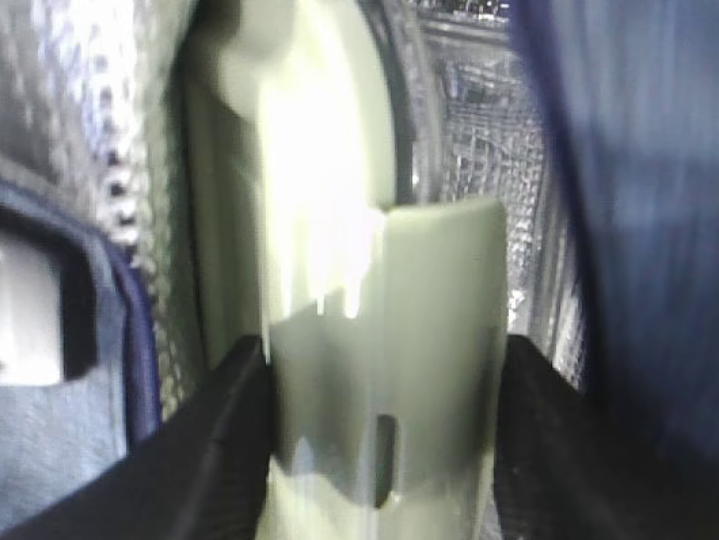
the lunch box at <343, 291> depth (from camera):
9.0 centimetres
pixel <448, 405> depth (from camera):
9.5 centimetres
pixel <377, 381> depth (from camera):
9.2 centimetres
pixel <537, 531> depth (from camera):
8.8 centimetres
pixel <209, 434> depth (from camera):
8.5 centimetres
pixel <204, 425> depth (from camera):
8.8 centimetres
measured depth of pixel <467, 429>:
9.9 centimetres
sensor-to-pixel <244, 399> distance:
9.5 centimetres
